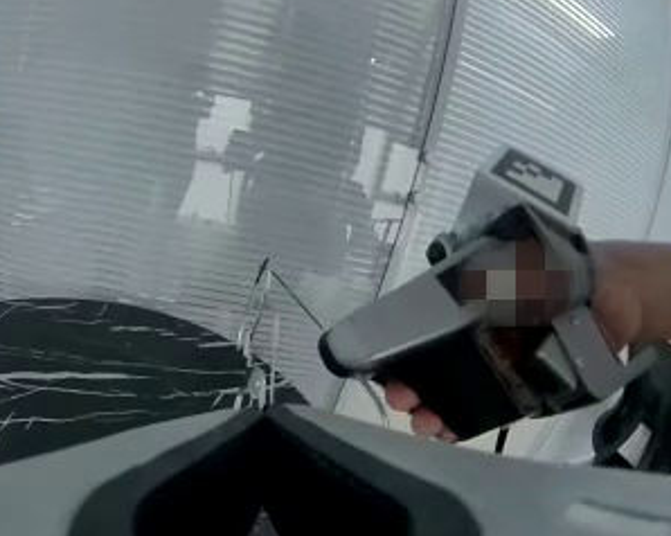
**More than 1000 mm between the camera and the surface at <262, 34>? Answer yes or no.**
no

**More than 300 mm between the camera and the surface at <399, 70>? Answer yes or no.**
yes

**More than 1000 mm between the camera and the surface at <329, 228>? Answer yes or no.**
no

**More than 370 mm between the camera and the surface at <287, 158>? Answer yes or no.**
yes

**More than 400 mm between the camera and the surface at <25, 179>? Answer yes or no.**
yes

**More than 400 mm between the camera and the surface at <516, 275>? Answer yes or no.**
no

